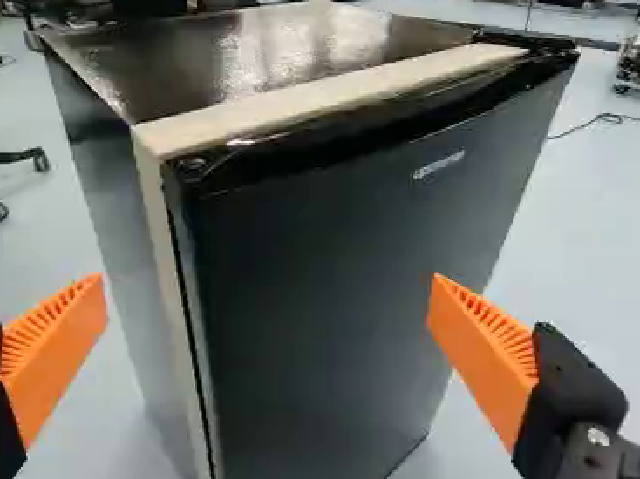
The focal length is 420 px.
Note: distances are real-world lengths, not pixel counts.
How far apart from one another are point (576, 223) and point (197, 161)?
175.7 cm

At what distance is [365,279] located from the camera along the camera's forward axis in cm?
39.7

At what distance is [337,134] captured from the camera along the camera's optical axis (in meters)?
0.297

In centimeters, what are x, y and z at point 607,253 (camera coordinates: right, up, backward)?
(96.7, -3.8, -154.3)

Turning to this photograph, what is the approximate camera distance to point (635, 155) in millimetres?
2166

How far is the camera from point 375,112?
319 mm

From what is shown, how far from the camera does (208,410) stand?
0.373m

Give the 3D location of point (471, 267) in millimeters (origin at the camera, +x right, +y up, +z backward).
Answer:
(193, -33, -572)

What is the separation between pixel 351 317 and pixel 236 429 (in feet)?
0.479

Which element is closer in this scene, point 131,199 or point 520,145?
point 131,199

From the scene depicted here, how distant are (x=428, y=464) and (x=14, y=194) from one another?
1.656 metres

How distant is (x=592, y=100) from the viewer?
9.202 feet

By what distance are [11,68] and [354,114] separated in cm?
354.3

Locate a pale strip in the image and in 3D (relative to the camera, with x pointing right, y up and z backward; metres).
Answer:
[332,98], at (0.009, 0.110, -0.317)

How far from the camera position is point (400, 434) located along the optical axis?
77.0 centimetres

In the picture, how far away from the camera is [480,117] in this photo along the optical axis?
0.382 meters

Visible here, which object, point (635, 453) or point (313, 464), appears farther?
point (313, 464)

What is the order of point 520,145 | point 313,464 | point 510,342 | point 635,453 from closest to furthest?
point 635,453, point 510,342, point 520,145, point 313,464
